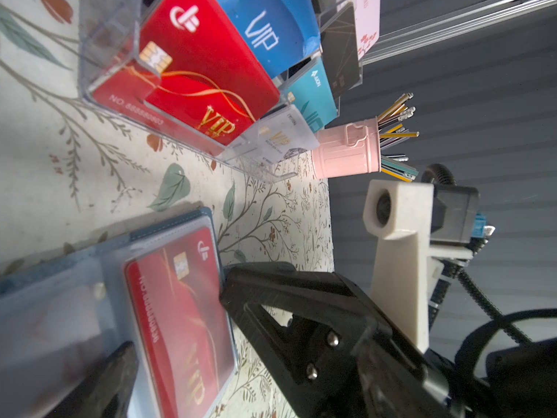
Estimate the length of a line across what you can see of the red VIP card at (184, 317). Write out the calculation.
Actual size: about 8.7 cm
Opposite edges: (165, 246), (209, 409)
Size in pixels = sqrt((209 - 165)^2 + (409 - 246)^2) = 169 px
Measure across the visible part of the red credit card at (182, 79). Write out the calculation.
Actual size: about 4.7 cm
Opposite edges: (150, 103), (241, 37)
Size in pixels = sqrt((241 - 150)^2 + (103 - 37)^2) = 112 px
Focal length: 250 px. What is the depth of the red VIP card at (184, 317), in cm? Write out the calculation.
Depth = focal length * actual size / size in pixels = 250 * 8.7 / 169 = 12.9 cm
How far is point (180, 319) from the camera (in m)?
0.118
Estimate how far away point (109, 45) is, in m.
0.089
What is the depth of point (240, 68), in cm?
11.6
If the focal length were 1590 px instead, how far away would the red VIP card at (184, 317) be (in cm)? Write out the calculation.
Depth = focal length * actual size / size in pixels = 1590 * 8.7 / 169 = 81.9 cm
